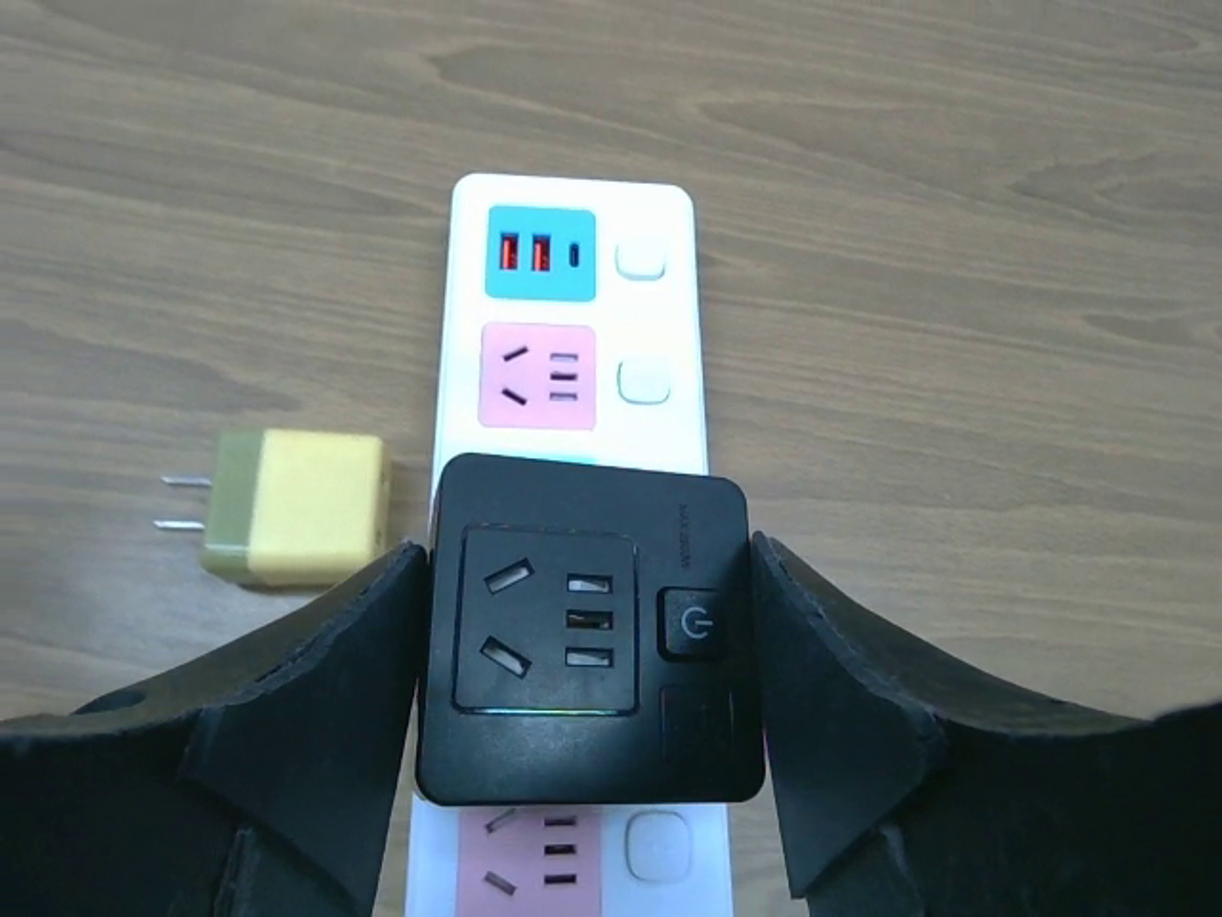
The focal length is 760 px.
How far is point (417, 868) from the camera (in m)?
0.175
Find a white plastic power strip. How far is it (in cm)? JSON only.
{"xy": [569, 266], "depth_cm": 22.3}
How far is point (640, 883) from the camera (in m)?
0.180
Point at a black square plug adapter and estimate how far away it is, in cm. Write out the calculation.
Position in the image: (592, 667)
Edge pixels: (589, 467), (589, 803)
Span in pixels = 803 - 467 = 336 px
Real span ~ 5.6 cm
Distance from the camera = focal length * real span / span in pixels = 760 * 5.6 / 336 = 12.7 cm
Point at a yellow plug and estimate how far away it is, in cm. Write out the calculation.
Position in the image: (298, 501)
Edge pixels: (272, 430), (272, 585)
Span in pixels = 585 - 430 = 155 px
Real span ~ 4.2 cm
Distance from the camera = focal length * real span / span in pixels = 760 * 4.2 / 155 = 20.6 cm
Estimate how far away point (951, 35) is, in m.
0.317
